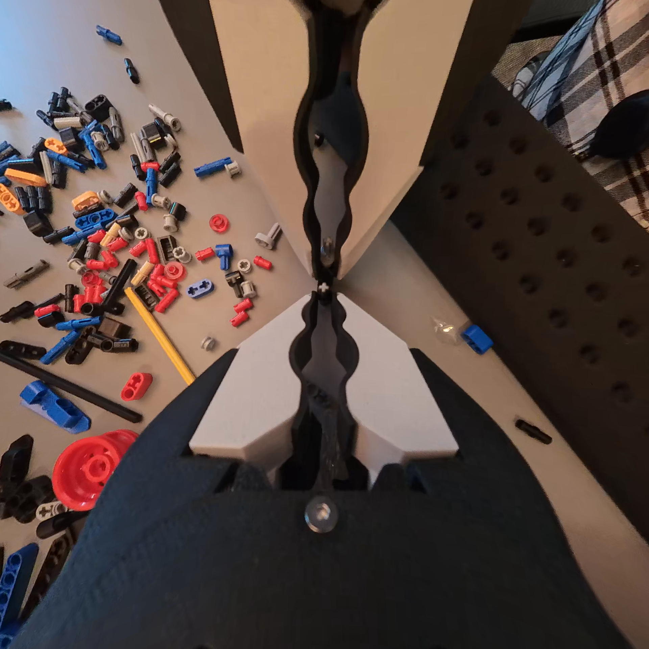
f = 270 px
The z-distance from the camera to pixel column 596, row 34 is 16.9 cm.
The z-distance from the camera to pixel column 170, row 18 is 7.1 cm.
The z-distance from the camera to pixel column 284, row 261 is 16.2 cm.
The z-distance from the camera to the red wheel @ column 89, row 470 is 12.9 cm.
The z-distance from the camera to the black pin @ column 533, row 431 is 13.8 cm.
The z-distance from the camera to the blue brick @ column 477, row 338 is 14.5 cm.
